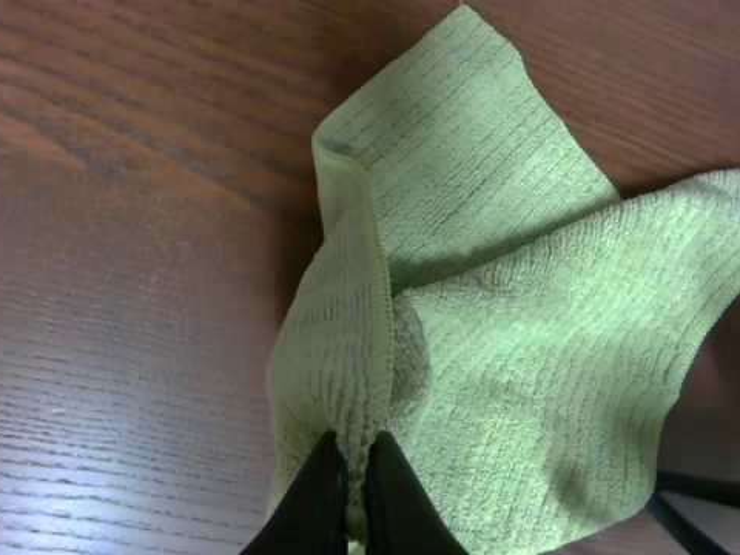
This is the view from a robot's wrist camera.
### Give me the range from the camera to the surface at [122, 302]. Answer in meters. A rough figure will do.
0.20 m.

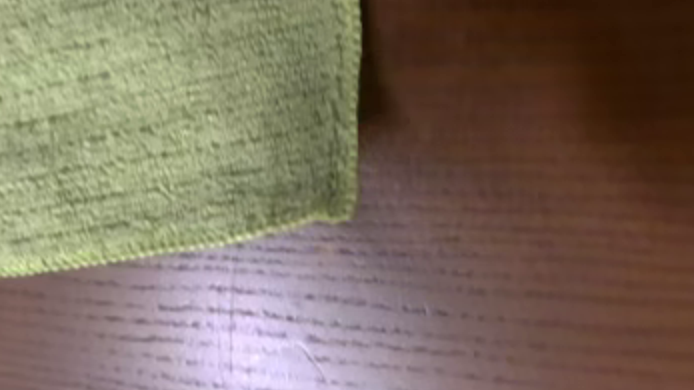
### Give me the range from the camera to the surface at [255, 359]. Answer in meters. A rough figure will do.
0.16 m.

